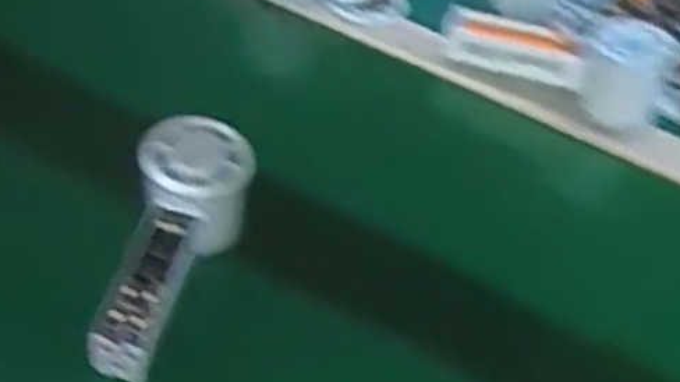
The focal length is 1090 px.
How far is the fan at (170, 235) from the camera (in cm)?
58.2
